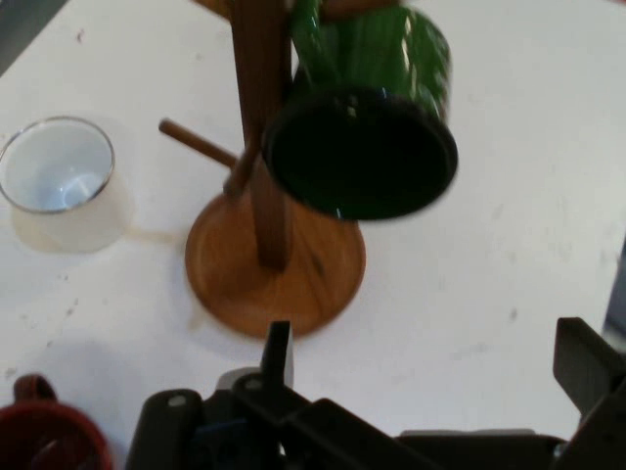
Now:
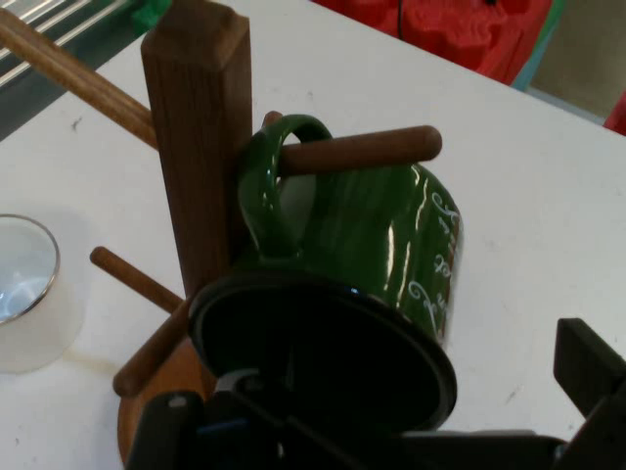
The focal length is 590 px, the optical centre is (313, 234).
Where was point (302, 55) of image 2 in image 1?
out of view
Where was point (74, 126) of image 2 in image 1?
[82, 37]
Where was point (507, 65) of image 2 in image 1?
out of view
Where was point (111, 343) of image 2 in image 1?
[162, 219]
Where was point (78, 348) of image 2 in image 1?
[136, 226]
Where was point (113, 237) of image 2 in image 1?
[143, 132]
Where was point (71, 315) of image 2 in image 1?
[127, 198]
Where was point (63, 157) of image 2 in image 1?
[79, 66]
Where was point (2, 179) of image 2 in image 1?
[30, 92]
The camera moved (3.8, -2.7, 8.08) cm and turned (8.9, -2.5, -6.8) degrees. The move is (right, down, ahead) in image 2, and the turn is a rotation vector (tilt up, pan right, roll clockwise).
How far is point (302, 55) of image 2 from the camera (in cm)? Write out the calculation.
In image 1: out of view, so can't triangulate
Depth by eye: about 65.2 cm
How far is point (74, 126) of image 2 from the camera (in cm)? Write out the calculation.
In image 1: (82, 37)
Lens distortion: small
Corrected for the turn = (82, 37) rotated by (-8.9, 2.5, 6.8) degrees = (138, 114)
Shift in x = 138 - 74 = 64 px
Pixels from centre = 138 - 313 = -175 px
Depth = (focal length * move right - pixels from centre * move ahead) / shift = (590 * 3.8 - (-175) * 8.08) / 64 = (2242 - (-1414)) / 64 = 3656 / 64 = 57.1 cm
